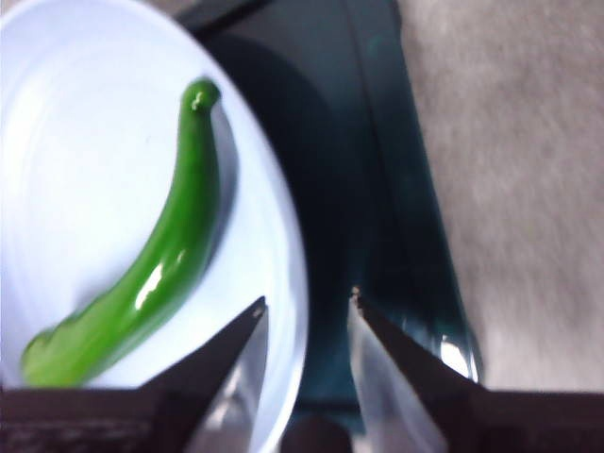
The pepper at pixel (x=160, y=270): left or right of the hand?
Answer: Left.
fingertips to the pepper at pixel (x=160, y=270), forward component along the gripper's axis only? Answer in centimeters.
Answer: 2.9 cm or so.
